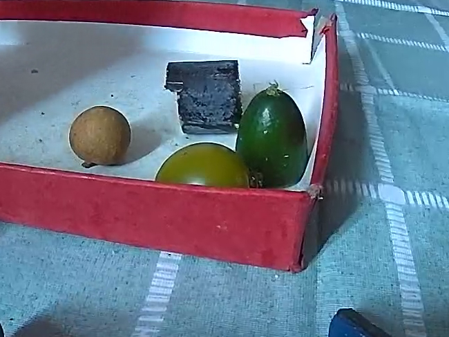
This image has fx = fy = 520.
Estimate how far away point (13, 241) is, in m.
0.20
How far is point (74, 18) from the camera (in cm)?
34.1
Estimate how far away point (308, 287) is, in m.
0.17
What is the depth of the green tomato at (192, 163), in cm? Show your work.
Actual size: about 3.0 cm
Endpoints: (163, 163), (245, 165)
Size in the image = sqrt((245 - 163)^2 + (165 - 163)^2) = 82 px
Distance from the camera = focal length * actual size / size in the image = 520 * 3.0 / 82 = 19.0 cm
